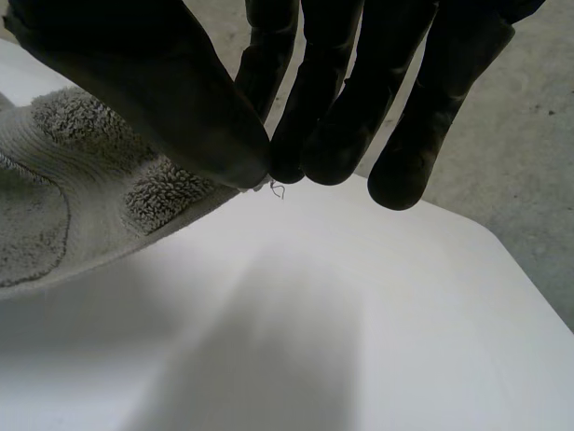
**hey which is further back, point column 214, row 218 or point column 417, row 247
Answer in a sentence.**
I think point column 417, row 247.

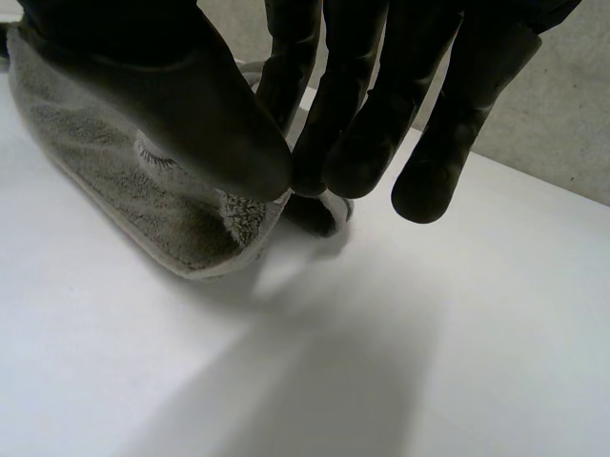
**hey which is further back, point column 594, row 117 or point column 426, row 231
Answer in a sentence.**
I think point column 594, row 117.

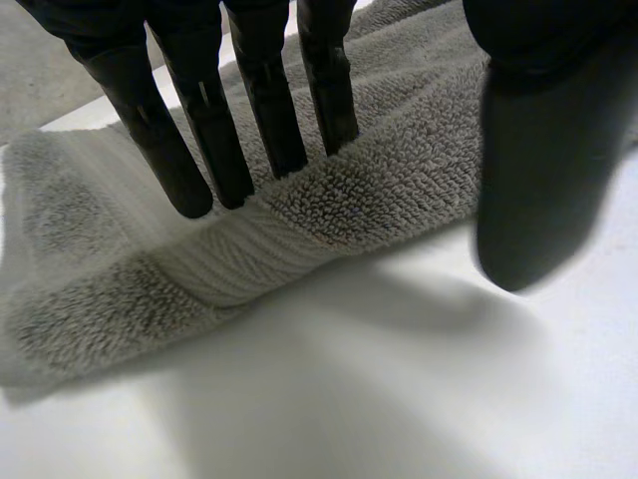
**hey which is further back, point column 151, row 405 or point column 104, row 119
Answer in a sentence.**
I think point column 104, row 119.

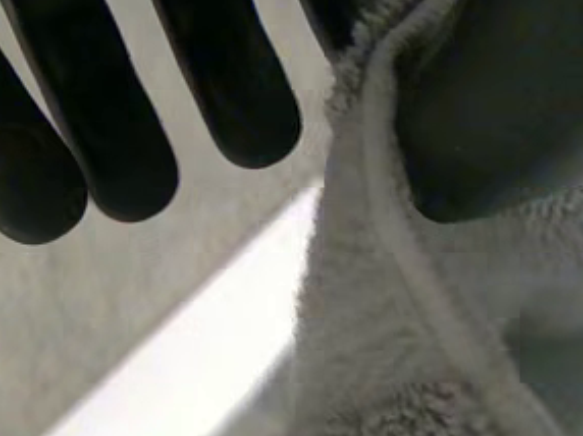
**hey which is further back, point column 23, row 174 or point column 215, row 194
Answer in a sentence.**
I think point column 215, row 194.

